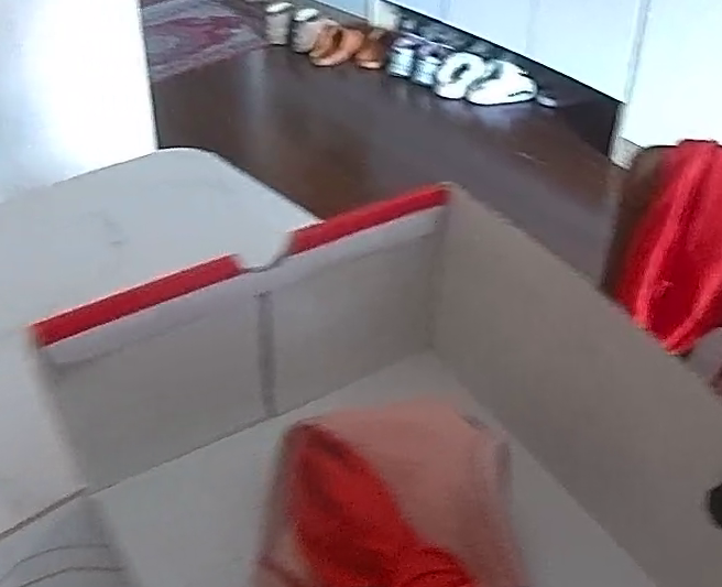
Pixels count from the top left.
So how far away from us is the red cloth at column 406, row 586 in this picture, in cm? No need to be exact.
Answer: 25 centimetres.
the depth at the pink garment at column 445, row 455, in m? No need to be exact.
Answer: 0.31 metres.
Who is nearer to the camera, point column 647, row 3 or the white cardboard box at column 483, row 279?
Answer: The white cardboard box at column 483, row 279.
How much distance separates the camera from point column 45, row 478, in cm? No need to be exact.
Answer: 37 centimetres.
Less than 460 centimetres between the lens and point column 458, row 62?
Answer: Yes.
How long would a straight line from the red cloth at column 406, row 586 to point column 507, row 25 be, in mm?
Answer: 2133 millimetres.
